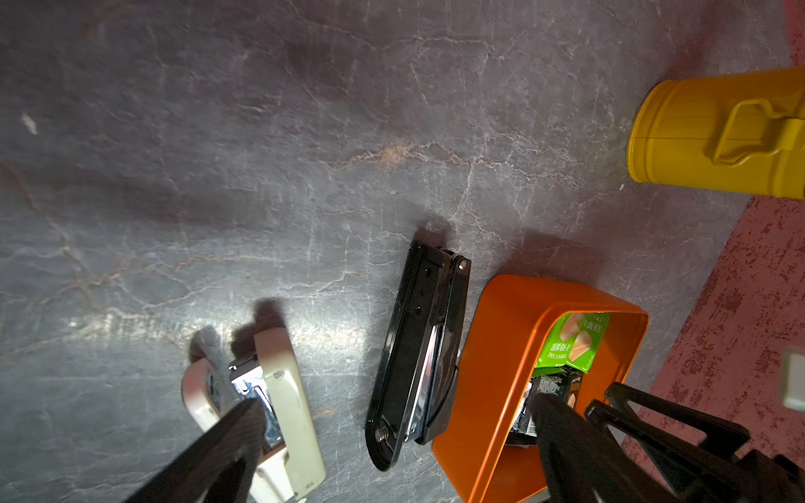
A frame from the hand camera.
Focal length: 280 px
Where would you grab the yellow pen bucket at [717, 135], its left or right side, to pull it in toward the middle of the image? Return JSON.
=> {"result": "left"}
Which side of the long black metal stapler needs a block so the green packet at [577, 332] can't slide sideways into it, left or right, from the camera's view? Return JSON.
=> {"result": "right"}
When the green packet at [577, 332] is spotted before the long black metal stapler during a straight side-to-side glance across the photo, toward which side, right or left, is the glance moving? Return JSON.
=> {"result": "left"}
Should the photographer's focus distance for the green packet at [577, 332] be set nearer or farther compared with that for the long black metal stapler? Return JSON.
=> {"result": "farther"}
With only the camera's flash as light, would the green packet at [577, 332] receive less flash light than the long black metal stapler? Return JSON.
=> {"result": "yes"}
